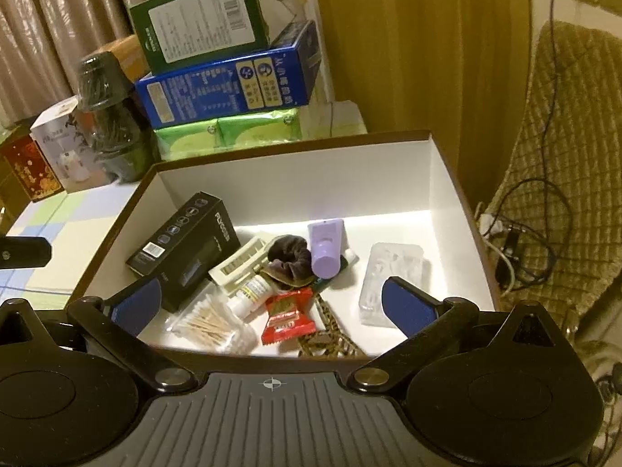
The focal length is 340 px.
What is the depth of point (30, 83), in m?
1.478
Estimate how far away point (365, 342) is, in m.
0.286
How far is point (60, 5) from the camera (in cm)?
119.4
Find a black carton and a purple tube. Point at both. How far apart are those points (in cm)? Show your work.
Black carton: pixel (198, 236), depth ~ 36.1 cm
Purple tube: pixel (326, 234), depth ~ 36.4 cm
Gap across the image ~ 13.9 cm
Depth gap = 36.4 - 36.1 = 0.3 cm
Straight-line distance = sqrt(gap across the image**2 + depth gap**2) = sqrt(13.9**2 + 0.3**2) = 13.9 cm
